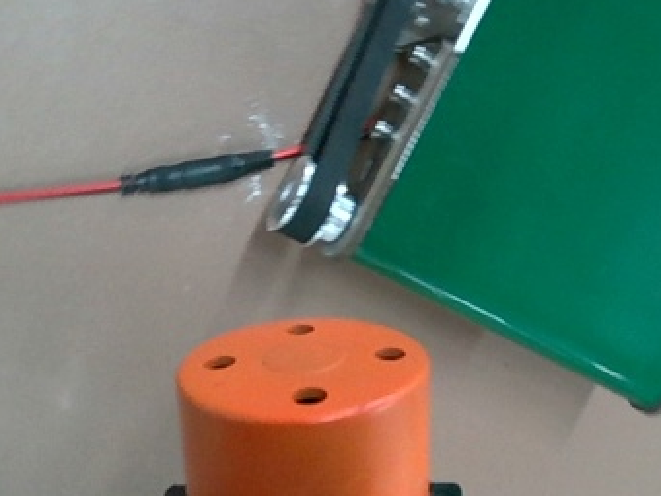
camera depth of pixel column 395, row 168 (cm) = 25.4
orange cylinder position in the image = column 302, row 446
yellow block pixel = no yellow block in view
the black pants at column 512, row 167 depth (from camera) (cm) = no black pants visible
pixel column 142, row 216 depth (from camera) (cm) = 30.0
